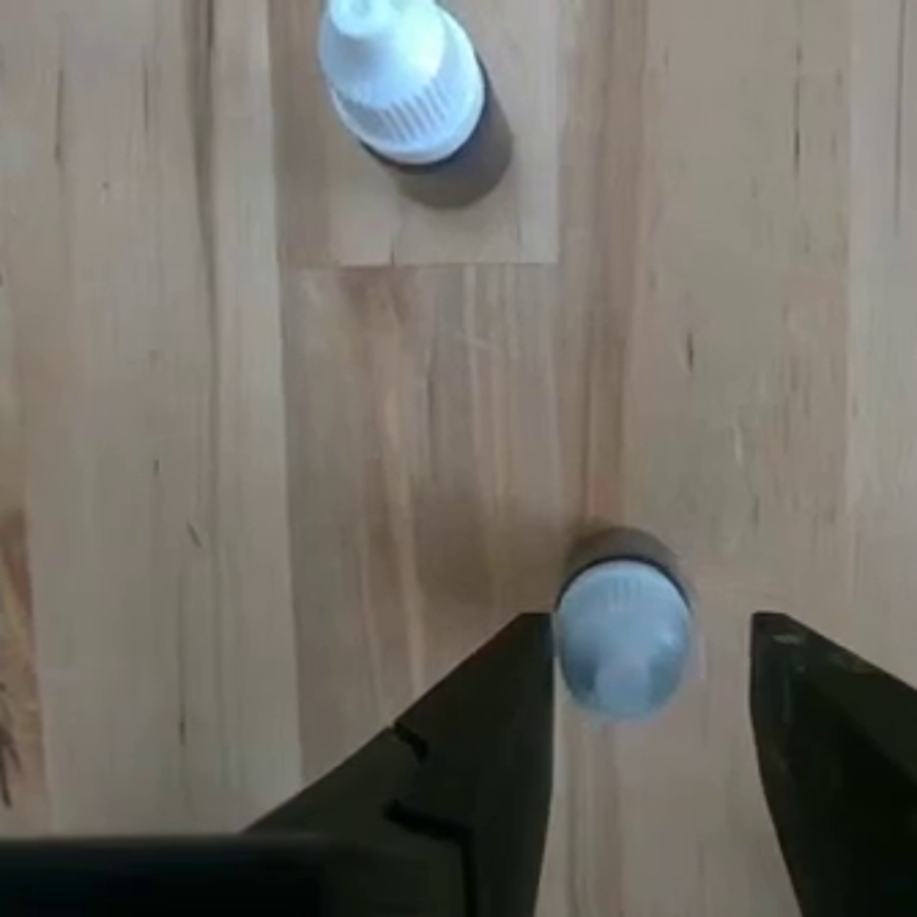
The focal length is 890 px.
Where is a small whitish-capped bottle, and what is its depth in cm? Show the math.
Pixel: (620, 639)
Edge pixels: (554, 624), (691, 624)
Apparent span = 691 - 554 = 137 px
True span ≈ 1.6 cm
Depth = focal length · true span / apparent span = 890 · 1.6 / 137 = 10.4 cm
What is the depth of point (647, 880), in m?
0.14
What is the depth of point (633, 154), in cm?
13.4
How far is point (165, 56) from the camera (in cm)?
13.5
